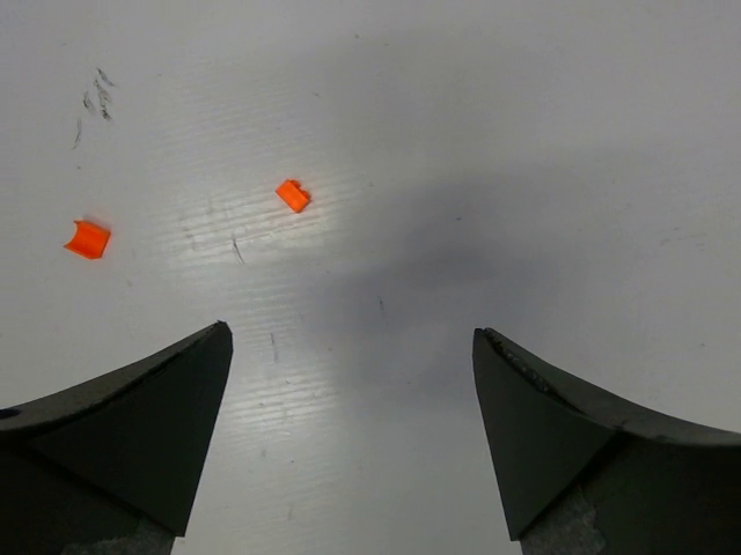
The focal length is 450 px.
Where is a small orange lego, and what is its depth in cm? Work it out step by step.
Position in the image: (290, 191)
Opposite edges: (282, 183), (305, 206)
Span in pixels = √((305 - 282)² + (206 - 183)²) = 33 px
Real span ≈ 1.7 cm
Distance from the camera = focal length × real span / span in pixels = 450 × 1.7 / 33 = 23.2 cm
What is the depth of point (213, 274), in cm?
24.8
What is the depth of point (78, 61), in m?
0.23
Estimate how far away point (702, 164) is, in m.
0.24
